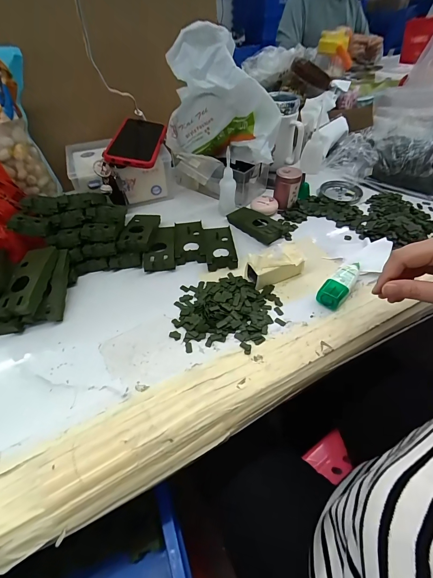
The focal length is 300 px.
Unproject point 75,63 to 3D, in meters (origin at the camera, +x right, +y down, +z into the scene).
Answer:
(-0.239, -0.380, 0.504)

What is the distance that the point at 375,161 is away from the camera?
22.33 inches

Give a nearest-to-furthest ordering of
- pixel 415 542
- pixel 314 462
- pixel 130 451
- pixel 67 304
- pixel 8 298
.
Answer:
pixel 415 542 → pixel 130 451 → pixel 8 298 → pixel 67 304 → pixel 314 462

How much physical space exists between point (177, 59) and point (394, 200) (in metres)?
0.45

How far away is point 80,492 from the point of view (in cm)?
26.1

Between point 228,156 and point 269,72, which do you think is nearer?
point 228,156

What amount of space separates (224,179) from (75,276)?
0.948ft

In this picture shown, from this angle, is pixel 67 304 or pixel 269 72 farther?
pixel 269 72

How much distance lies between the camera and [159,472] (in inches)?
11.04

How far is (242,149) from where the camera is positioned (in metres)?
0.55

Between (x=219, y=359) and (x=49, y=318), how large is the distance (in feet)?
0.73

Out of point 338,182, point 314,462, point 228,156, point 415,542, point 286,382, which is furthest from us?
point 338,182

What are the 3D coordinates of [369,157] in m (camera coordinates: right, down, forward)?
(0.305, -0.262, 0.595)

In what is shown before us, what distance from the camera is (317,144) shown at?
0.63m

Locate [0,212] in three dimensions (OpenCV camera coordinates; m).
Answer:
(-0.296, -0.105, 0.410)

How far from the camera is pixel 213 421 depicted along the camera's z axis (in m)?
0.30

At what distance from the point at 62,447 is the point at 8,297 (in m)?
0.19

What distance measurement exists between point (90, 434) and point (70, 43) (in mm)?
574

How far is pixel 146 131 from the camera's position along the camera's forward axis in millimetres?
614

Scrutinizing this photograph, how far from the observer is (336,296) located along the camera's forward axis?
38.0 cm

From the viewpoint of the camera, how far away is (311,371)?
1.125ft

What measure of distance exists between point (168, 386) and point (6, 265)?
0.28 m

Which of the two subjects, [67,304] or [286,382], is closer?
[286,382]
